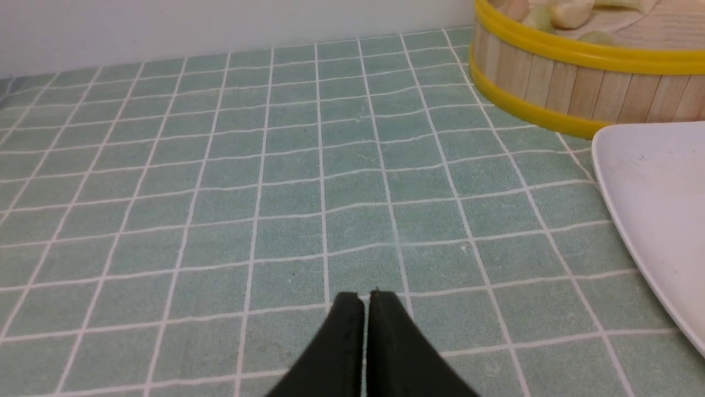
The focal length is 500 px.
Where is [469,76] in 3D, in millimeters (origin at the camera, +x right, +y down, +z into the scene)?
(109, -122, 476)

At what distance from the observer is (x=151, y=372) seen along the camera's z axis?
0.26 m

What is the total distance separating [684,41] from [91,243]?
0.51 metres

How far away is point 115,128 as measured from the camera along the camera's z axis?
1.496 ft

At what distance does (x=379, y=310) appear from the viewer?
4.06 inches

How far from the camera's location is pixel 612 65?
348 millimetres

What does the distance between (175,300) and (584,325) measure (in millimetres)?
231

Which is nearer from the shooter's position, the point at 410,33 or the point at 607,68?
the point at 607,68

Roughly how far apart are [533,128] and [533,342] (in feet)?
0.67

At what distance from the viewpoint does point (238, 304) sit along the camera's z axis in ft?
0.96

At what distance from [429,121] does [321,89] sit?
0.12 meters

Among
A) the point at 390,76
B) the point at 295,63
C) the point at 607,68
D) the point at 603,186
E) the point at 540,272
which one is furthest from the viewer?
the point at 295,63

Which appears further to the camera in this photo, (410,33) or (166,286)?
(410,33)

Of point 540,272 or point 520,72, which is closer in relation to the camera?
point 540,272

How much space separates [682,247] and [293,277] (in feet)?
0.76

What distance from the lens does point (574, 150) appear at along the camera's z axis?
381 mm

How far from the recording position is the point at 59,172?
0.41 meters

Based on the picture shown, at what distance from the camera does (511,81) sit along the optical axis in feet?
1.34

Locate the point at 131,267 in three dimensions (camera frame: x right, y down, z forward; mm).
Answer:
(-144, 40, 321)

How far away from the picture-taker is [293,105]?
461 millimetres

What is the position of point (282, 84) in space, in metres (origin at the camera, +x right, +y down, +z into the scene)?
(-0.071, -0.119, 0.492)

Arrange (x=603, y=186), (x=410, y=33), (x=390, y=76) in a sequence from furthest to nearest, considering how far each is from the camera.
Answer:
1. (x=410, y=33)
2. (x=390, y=76)
3. (x=603, y=186)
